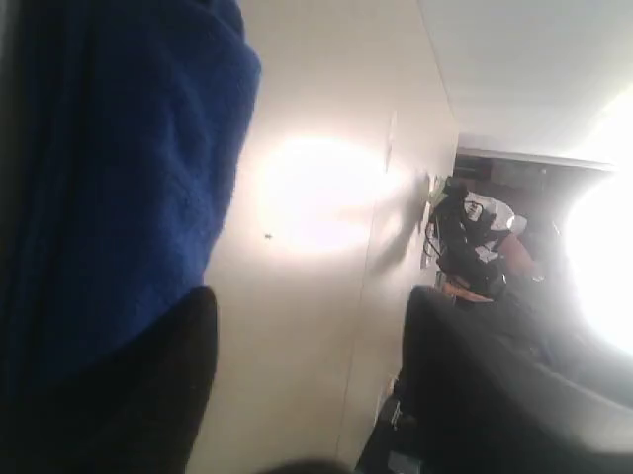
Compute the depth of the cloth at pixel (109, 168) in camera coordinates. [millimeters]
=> Approximately 143 mm
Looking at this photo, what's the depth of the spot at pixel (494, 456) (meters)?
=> Approximately 0.072 m
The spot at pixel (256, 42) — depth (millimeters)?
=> Approximately 268 mm
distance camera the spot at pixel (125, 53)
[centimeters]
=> Approximately 14.1 cm
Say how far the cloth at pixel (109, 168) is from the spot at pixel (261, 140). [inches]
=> Approximately 6.0 in
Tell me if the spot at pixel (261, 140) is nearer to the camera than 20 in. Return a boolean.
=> True
